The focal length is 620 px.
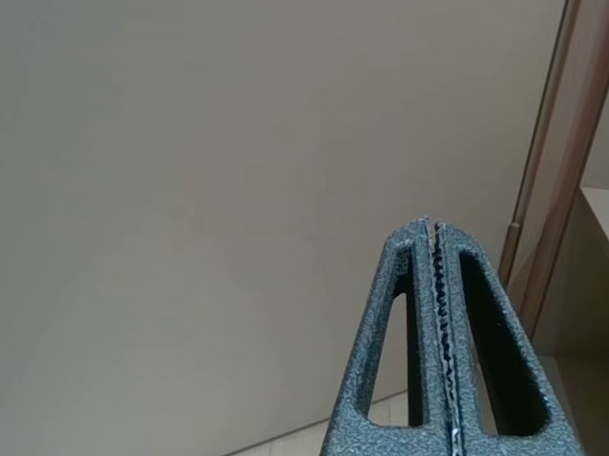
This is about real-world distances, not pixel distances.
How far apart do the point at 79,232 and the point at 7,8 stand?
8.95 inches

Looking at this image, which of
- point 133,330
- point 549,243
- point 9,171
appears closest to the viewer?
point 9,171

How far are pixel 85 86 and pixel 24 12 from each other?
77mm

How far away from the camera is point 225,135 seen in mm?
699

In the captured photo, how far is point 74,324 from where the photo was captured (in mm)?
745

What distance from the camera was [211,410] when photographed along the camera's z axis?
2.991ft

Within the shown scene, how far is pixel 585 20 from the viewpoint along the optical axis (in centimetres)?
76.2

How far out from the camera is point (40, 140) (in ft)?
2.066

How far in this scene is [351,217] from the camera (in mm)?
831

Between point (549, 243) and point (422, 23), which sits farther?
point (549, 243)

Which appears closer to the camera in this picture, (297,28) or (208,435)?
(297,28)

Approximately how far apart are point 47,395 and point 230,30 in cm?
48.5

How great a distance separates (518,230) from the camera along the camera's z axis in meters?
0.958

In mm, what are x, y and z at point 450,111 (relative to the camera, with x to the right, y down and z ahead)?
(188, -151, 802)

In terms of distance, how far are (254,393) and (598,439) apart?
52.2 centimetres

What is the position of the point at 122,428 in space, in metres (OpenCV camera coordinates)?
(-0.247, 0.273, 0.858)

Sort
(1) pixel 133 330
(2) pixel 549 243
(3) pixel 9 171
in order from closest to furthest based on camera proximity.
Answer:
(3) pixel 9 171
(1) pixel 133 330
(2) pixel 549 243

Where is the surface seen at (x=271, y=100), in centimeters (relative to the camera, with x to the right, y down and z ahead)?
(-3.5, -13.9, 69.9)

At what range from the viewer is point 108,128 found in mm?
647

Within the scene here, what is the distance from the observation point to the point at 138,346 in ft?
2.617

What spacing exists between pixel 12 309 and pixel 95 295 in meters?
0.084

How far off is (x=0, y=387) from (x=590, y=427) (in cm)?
80.5

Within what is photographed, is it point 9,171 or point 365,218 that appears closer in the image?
point 9,171
